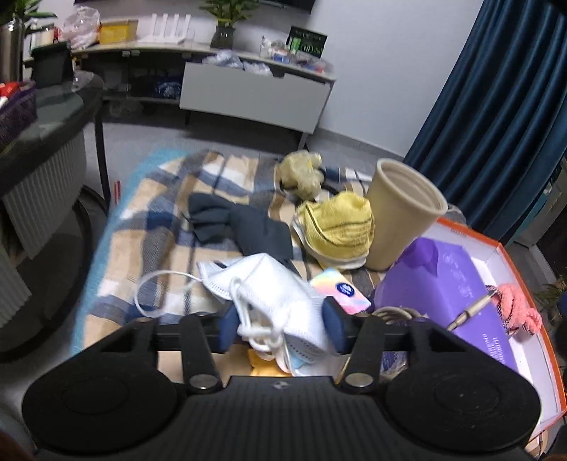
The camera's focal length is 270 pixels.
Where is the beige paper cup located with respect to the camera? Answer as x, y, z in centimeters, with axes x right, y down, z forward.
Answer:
(11.1, -3.5, 21.7)
